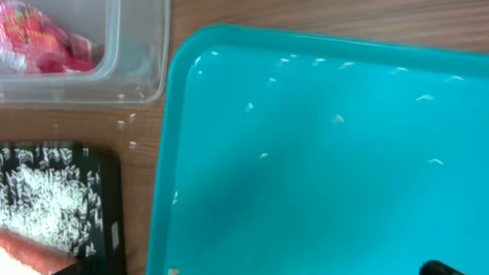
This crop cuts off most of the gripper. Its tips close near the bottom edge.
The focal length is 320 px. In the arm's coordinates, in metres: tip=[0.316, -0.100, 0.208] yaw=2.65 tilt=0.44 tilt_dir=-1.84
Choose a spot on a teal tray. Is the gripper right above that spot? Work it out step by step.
Teal tray: pixel (367, 158)
Spot straight below the gripper: (287, 190)
Error right in the picture ≈ 0.070 m
Error up in the picture ≈ 0.030 m
Picture right, in the arm's axes = (cos(yaw), sin(yaw)) = (cos(2.65), sin(2.65)) = (-0.882, 0.472)
Picture up, in the arm's axes = (-sin(yaw), cos(yaw)) = (-0.472, -0.882)
Move = error right × picture right + error up × picture up = 0.070 × (-0.882, 0.472) + 0.030 × (-0.472, -0.882) = (-0.076, 0.007) m
Target = tip + move = (0.316, -0.100) + (-0.076, 0.007) = (0.240, -0.093) m
Length of the move = √((-0.076)² + 0.007²) = 0.076 m
Lined up (within 0.02 m)? 0.076 ≥ 0.02, so no
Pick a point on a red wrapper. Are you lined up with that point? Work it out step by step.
Red wrapper: pixel (27, 46)
Spot straight below the gripper: (287, 190)
Error right in the picture ≈ -0.244 m
Error up in the picture ≈ 0.131 m
Picture right, in the arm's axes = (cos(yaw), sin(yaw)) = (cos(2.65), sin(2.65)) = (-0.882, 0.472)
Picture up, in the arm's axes = (-sin(yaw), cos(yaw)) = (-0.472, -0.882)
Move = error right × picture right + error up × picture up = -0.244 × (-0.882, 0.472) + 0.131 × (-0.472, -0.882) = (0.153, -0.231) m
Target = tip + move = (0.316, -0.100) + (0.153, -0.231) = (0.469, -0.331) m
Length of the move = √(0.153² + (-0.231)²) = 0.277 m
Lined up (within 0.02 m)? 0.277 ≥ 0.02, so no
